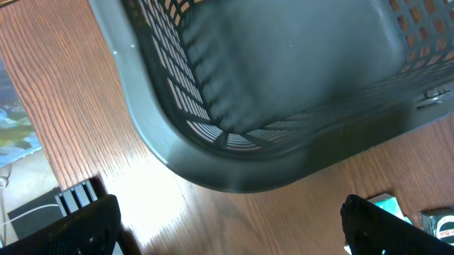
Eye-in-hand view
fingertips—the grey basket @ (284, 84) distance in millimeters? Return JSON.
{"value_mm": 347}
